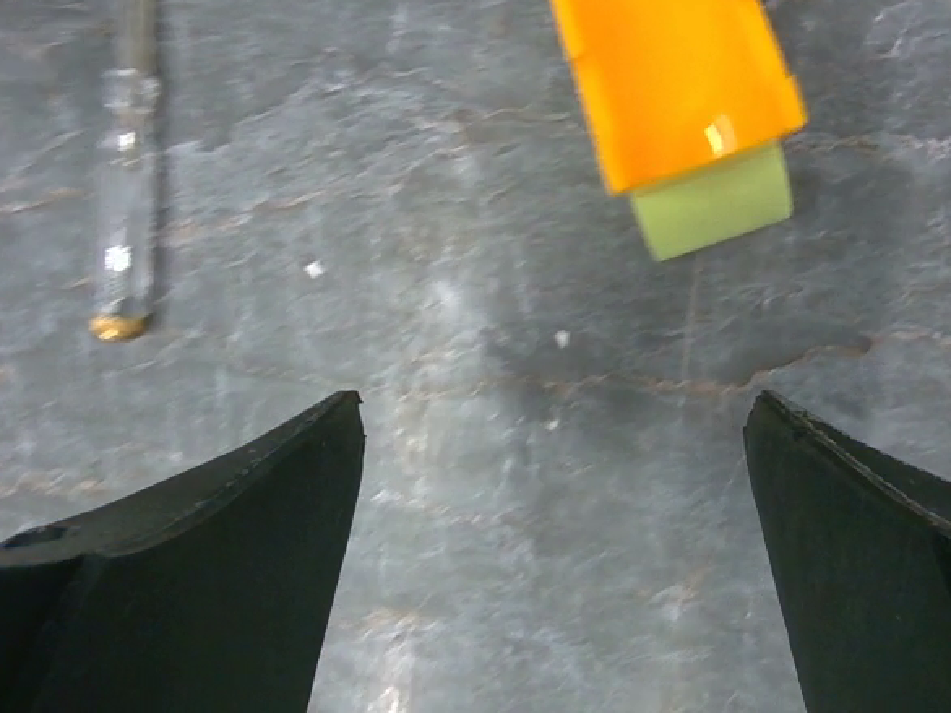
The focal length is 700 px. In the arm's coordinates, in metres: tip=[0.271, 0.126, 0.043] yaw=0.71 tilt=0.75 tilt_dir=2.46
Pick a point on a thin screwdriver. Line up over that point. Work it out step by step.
Thin screwdriver: pixel (127, 164)
Where the gripper would land: (579, 366)
Error right in the picture ≈ -0.131 m
Error up in the picture ≈ 0.053 m
Picture right, in the arm's axes = (cos(yaw), sin(yaw)) = (cos(0.71), sin(0.71)) = (0.758, 0.652)
Picture up, in the arm's axes = (-sin(yaw), cos(yaw)) = (-0.652, 0.758)
Move = error right * picture right + error up * picture up = -0.131 * (0.758, 0.652) + 0.053 * (-0.652, 0.758) = (-0.134, -0.045) m
Goal = tip + move = (0.271, 0.126) + (-0.134, -0.045) = (0.137, 0.081) m
Length of the move = sqrt((-0.134)^2 + (-0.045)^2) = 0.141 m
Lined up to begin with (within 0.02 m)? 0.141 >= 0.02, so no
